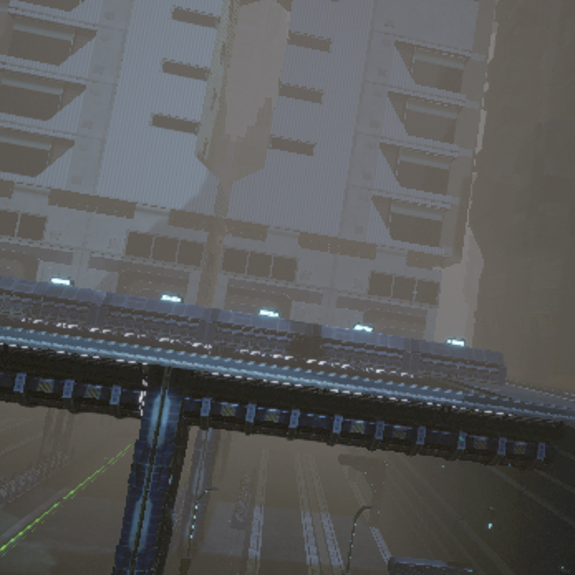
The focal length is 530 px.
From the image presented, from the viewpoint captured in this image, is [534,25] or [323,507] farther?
[534,25]

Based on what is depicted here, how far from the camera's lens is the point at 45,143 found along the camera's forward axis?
191 feet

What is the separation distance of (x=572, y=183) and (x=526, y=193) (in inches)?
178

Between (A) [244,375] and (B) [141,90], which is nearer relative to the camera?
(A) [244,375]

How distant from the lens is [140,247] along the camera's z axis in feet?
188

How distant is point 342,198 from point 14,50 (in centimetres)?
3742

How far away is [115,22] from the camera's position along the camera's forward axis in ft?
193

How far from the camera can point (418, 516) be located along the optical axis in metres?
30.2

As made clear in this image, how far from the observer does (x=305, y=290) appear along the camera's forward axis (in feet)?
187

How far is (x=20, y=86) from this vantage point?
5871 centimetres

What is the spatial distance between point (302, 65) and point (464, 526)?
50.3 m

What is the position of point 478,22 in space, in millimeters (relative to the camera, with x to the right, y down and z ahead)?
(23486, -32374, 62416)

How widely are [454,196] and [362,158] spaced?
1238cm

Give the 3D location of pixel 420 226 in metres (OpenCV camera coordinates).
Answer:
(15.12, -6.90, 58.08)

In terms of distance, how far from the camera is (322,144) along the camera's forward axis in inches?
2283

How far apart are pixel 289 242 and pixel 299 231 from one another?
166cm

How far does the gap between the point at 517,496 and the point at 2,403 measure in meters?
62.4

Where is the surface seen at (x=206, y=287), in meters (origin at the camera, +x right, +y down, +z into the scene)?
(-9.05, -0.03, 63.45)

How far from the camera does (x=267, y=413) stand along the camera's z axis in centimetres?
1634

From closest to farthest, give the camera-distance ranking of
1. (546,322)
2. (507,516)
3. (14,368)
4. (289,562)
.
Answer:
(14,368) → (507,516) → (289,562) → (546,322)

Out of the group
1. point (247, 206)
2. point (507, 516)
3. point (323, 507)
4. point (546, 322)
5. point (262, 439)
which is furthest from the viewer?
point (262, 439)

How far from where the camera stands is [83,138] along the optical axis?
57.8m

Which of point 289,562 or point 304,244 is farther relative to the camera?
point 304,244
